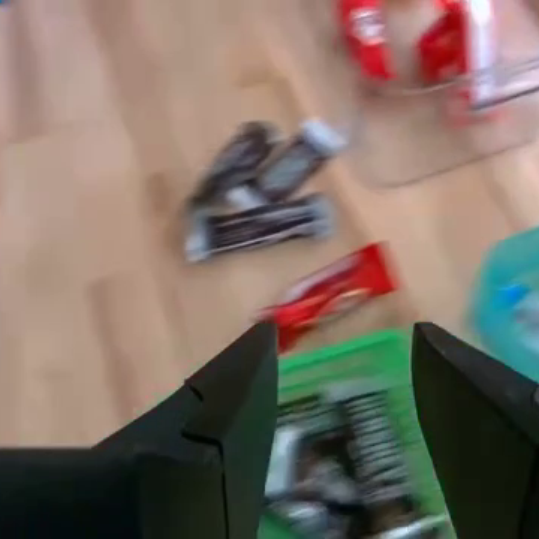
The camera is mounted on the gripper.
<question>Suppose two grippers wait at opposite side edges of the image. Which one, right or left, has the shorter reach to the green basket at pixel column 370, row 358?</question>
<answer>right</answer>
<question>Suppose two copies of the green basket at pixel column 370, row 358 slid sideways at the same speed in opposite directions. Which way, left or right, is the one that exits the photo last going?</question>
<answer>left</answer>
